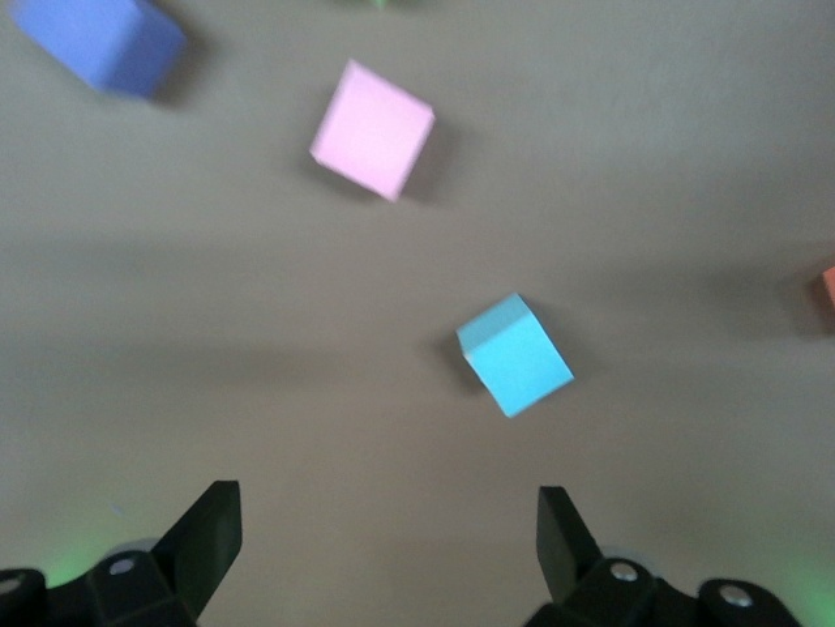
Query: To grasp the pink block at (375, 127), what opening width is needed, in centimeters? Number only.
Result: 6
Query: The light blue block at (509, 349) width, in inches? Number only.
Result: 2
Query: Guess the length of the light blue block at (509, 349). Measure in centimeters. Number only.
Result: 8
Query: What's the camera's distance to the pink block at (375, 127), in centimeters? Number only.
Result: 32
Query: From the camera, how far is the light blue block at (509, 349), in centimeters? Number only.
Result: 36
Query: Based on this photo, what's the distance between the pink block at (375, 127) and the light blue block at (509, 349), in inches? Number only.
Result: 7
